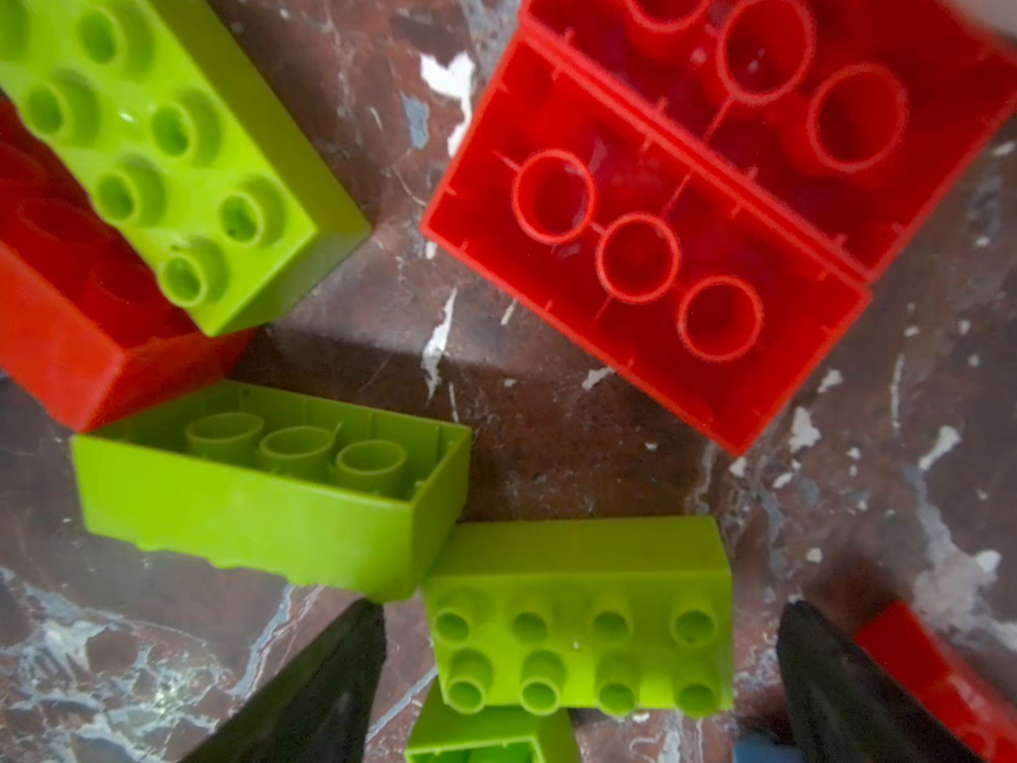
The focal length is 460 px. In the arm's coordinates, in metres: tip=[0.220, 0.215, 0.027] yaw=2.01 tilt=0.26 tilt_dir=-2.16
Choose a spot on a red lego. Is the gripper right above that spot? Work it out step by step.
Red lego: at (56, 303)
Spot straight below the gripper: (569, 621)
Gap right in the picture ≈ -0.083 m
Gap up in the picture ≈ 0.062 m
Picture right, in the arm's axes = (cos(yaw), sin(yaw)) = (cos(2.01), sin(2.01)) = (-0.425, 0.905)
Picture up, in the arm's axes = (-sin(yaw), cos(yaw)) = (-0.905, -0.425)
Move = gap right * picture right + gap up * picture up = -0.083 * (-0.425, 0.905) + 0.062 * (-0.905, -0.425) = (-0.021, -0.101) m
Target = tip + move = (0.220, 0.215) + (-0.021, -0.101) = (0.199, 0.114) m
Distance to move = sqrt((-0.021)^2 + (-0.101)^2) = 0.103 m
Lined up (within 0.02 m)? 0.103 >= 0.02, so no
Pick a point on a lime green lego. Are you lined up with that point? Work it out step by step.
Lime green lego: at (92, 30)
Spot straight below the gripper: (569, 621)
Gap right in the picture ≈ -0.078 m
Gap up in the picture ≈ 0.103 m
Picture right, in the arm's axes = (cos(yaw), sin(yaw)) = (cos(2.01), sin(2.01)) = (-0.425, 0.905)
Picture up, in the arm's axes = (-sin(yaw), cos(yaw)) = (-0.905, -0.425)
Move = gap right * picture right + gap up * picture up = -0.078 * (-0.425, 0.905) + 0.103 * (-0.905, -0.425) = (-0.060, -0.114) m
Target = tip + move = (0.220, 0.215) + (-0.060, -0.114) = (0.160, 0.101) m
Distance to move = sqrt((-0.060)^2 + (-0.114)^2) = 0.129 m
Lined up (within 0.02 m)? 0.129 >= 0.02, so no
